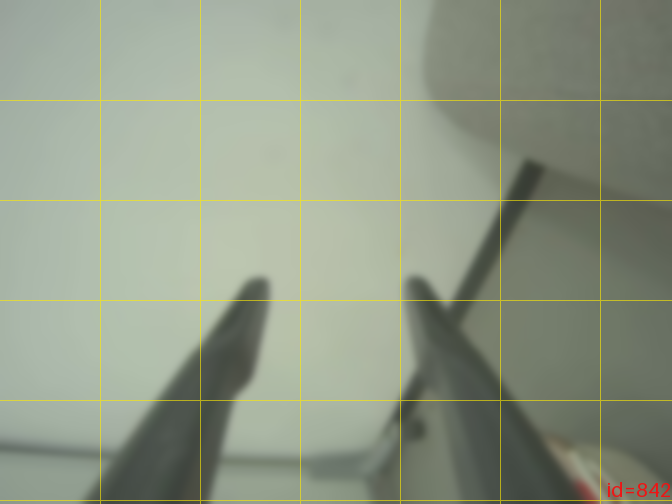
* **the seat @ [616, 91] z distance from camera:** 0.18 meters
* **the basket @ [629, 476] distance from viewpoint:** 0.31 meters
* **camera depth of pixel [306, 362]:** 0.72 meters
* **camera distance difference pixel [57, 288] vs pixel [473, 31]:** 0.26 meters
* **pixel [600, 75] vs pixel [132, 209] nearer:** pixel [600, 75]
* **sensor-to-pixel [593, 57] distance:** 0.19 meters
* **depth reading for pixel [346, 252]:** 0.61 meters
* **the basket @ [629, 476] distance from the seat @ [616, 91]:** 0.38 meters
